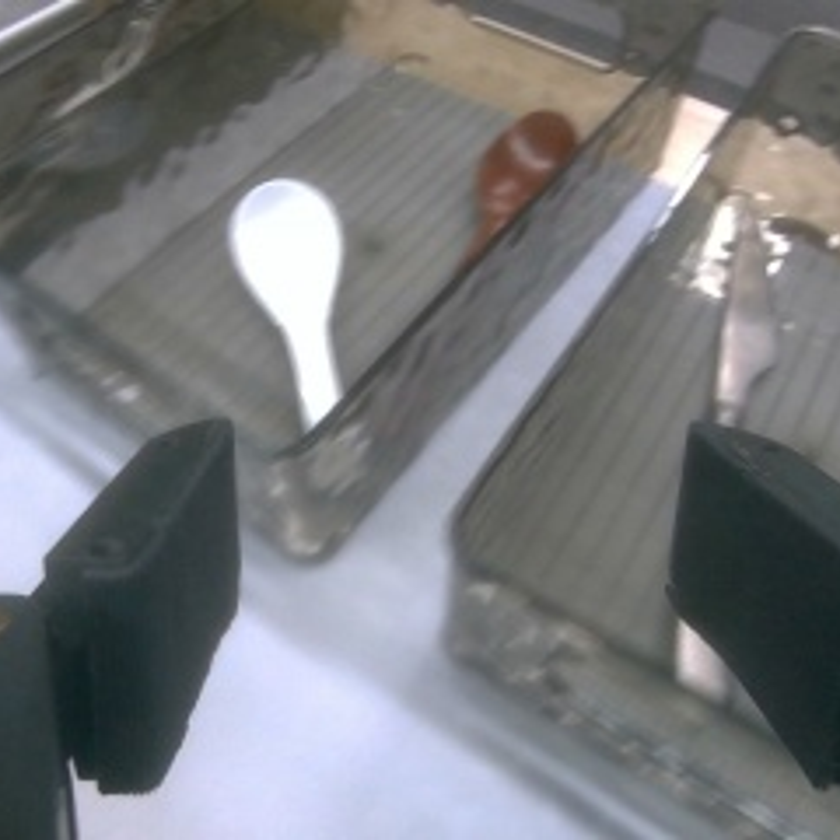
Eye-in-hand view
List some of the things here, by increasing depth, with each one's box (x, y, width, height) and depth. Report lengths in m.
- silver knife: [676, 192, 101, 512]; 0.296 m
- white spoon: [228, 178, 115, 249]; 0.303 m
- brown spoon: [466, 112, 112, 150]; 0.325 m

